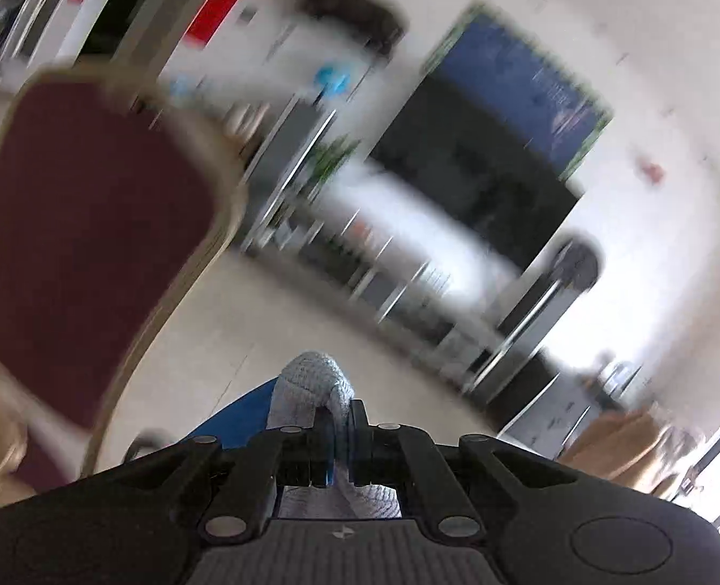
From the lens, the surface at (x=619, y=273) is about 7.5 ft away.
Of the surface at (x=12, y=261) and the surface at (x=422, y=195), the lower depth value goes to the surface at (x=12, y=261).
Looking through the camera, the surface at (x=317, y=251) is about 7.7 ft away.
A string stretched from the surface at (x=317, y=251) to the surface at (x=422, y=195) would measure 2.3 ft.
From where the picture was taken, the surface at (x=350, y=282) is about 7.6 ft away.
